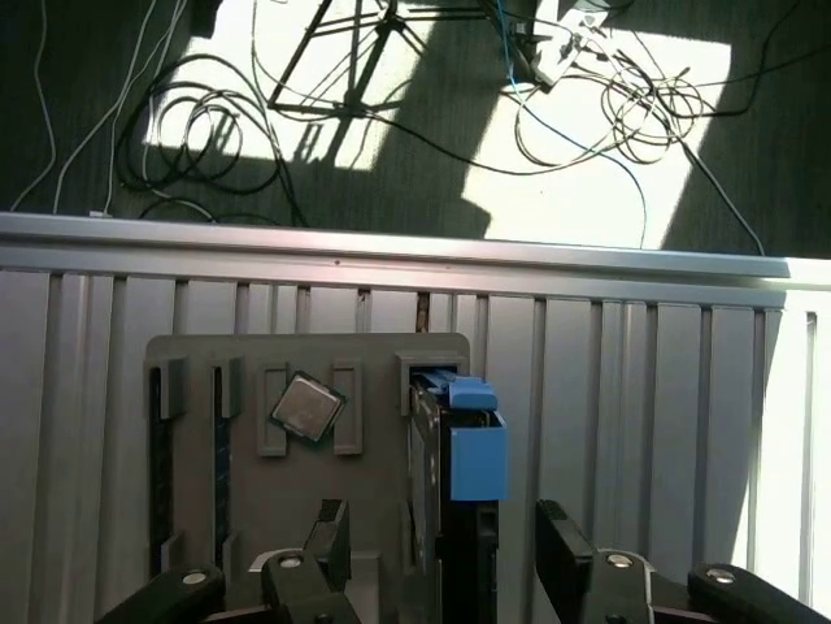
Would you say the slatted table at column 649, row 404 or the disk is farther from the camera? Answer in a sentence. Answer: In terms of distance to the camera, between the slatted table and the disk the larger belongs to the slatted table.
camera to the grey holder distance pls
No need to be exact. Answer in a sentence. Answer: Along the camera's viewing axis, the grey holder is 332 mm out.
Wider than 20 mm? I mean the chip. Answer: yes
